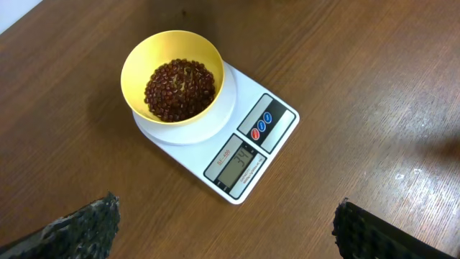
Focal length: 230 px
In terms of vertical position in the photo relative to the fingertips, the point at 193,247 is further down.
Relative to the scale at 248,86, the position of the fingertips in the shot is lower.
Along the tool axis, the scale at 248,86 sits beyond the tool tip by 253mm.
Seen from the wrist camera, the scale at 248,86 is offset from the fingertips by 25mm to the right.
